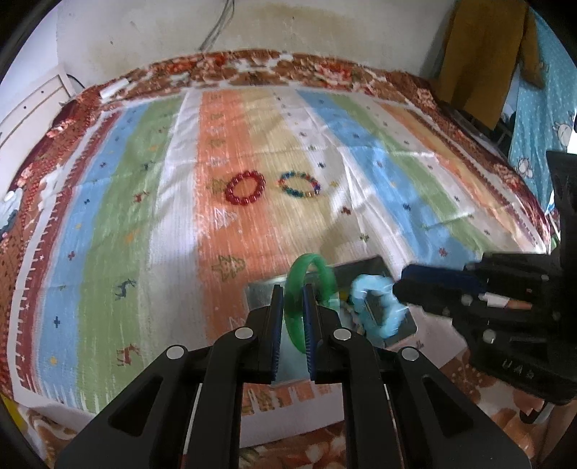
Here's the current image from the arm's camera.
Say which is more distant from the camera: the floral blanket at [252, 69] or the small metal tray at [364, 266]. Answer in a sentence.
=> That would be the floral blanket.
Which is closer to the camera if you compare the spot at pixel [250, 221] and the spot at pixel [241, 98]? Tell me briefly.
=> the spot at pixel [250, 221]
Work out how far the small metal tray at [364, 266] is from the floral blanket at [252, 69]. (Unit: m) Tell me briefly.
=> 0.922 m or so.
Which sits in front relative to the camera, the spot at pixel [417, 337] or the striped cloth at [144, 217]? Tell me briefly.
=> The spot at pixel [417, 337], it seems.
